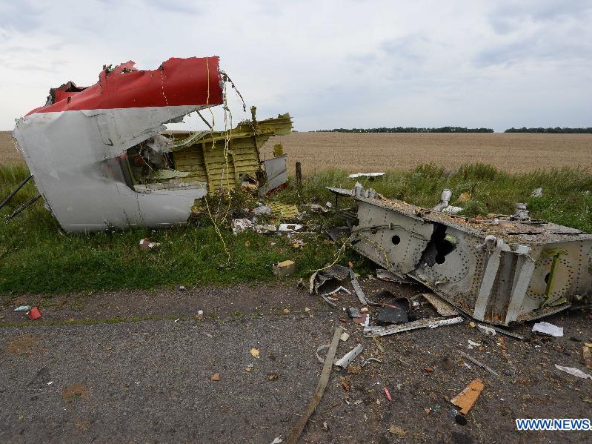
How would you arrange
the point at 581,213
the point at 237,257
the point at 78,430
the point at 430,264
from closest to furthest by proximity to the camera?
the point at 78,430, the point at 430,264, the point at 237,257, the point at 581,213

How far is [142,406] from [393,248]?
3.77 meters

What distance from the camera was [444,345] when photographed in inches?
150

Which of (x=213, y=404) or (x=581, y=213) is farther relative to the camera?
(x=581, y=213)

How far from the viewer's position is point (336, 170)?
11682 millimetres

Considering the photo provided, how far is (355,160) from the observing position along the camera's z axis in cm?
2277

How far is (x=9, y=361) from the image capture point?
140 inches

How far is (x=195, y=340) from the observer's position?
3.86 metres

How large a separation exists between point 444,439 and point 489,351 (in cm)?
143

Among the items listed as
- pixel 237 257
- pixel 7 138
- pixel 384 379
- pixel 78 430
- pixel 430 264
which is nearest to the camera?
pixel 78 430

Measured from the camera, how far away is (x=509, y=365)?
3.51 meters

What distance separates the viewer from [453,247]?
4421mm

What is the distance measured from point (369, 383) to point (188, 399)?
163 cm

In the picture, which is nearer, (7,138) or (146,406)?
(146,406)

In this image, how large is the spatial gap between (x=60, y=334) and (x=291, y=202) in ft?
18.2

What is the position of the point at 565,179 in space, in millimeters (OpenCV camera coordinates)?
(8290, -1320, 10573)

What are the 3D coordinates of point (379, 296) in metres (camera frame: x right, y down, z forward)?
(1.18, 1.04, 4.87)

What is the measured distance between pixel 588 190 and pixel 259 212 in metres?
9.89

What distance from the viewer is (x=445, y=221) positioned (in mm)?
4543

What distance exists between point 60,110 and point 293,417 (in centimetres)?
586

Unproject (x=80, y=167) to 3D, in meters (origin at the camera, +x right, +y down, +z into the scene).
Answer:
(-3.59, -0.90, 5.81)

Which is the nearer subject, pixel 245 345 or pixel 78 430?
pixel 78 430

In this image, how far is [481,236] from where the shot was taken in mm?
4084
